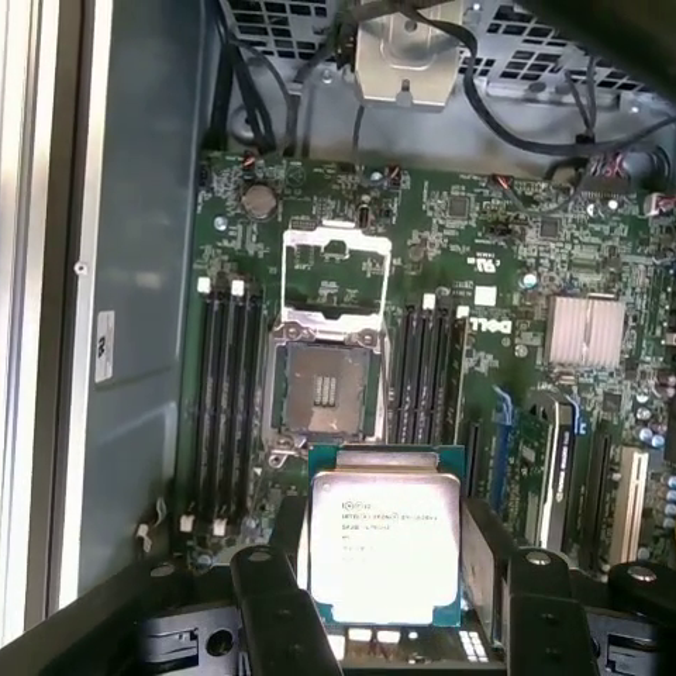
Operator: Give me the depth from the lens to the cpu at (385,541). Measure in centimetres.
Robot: Roughly 15.5 cm from the viewpoint.
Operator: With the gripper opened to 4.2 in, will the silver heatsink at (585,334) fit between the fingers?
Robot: yes
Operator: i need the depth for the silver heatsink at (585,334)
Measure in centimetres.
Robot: 34.0 cm, roughly.
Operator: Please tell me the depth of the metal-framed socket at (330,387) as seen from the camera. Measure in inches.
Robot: About 13.7 in.
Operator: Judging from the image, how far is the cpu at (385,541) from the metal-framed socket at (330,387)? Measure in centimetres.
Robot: My estimate is 19.6 cm.
